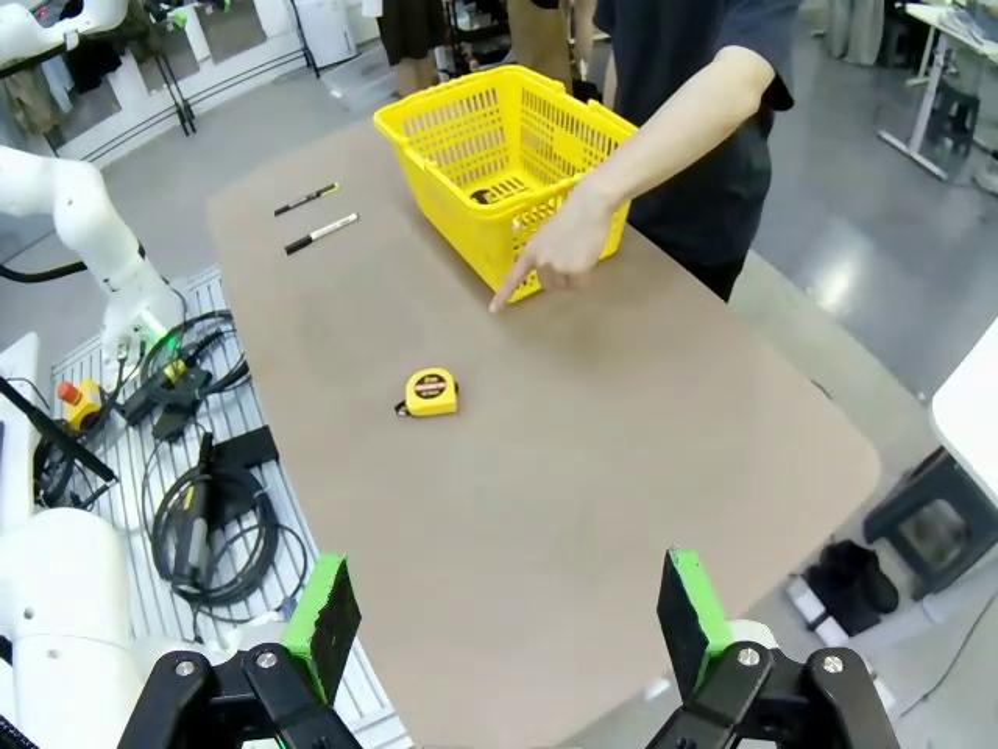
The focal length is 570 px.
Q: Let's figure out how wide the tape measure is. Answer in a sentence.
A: To grasp the tape measure, the gripper must open about 62 mm.
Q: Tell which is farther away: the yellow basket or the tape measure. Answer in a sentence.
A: Comparing the yellow basket with the tape measure, the object at greater depth is the yellow basket.
